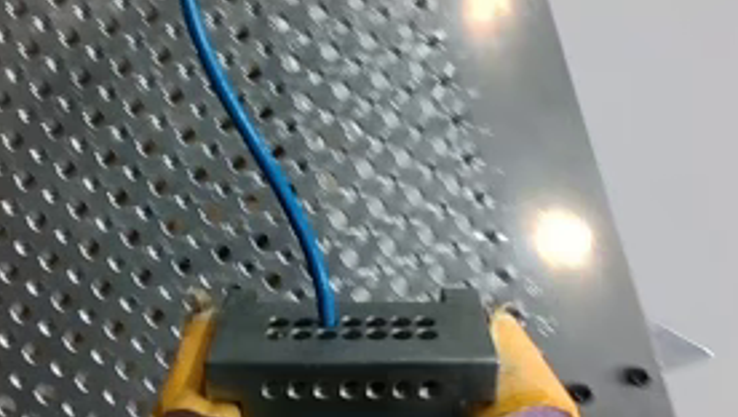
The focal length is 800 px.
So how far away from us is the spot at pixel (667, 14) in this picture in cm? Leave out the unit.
41.9
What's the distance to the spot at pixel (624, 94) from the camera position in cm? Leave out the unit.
41.6
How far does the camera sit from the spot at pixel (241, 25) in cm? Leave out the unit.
39.7
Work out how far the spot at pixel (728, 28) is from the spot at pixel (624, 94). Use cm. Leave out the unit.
6.4
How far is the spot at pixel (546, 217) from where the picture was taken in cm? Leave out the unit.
40.5
